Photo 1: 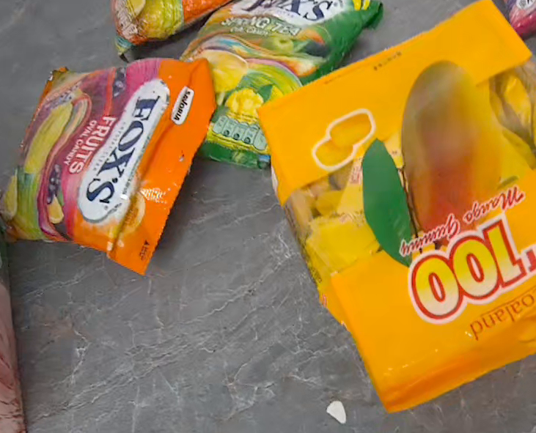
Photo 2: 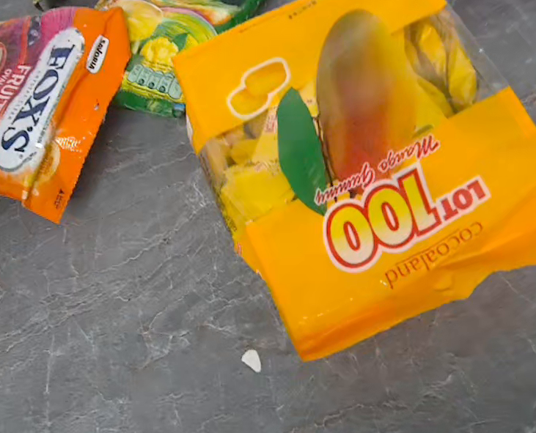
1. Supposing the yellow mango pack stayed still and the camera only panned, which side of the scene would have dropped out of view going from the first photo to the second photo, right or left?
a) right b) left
b) left
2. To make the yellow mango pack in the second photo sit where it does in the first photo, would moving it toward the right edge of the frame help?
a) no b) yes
b) yes
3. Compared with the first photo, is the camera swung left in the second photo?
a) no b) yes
a) no
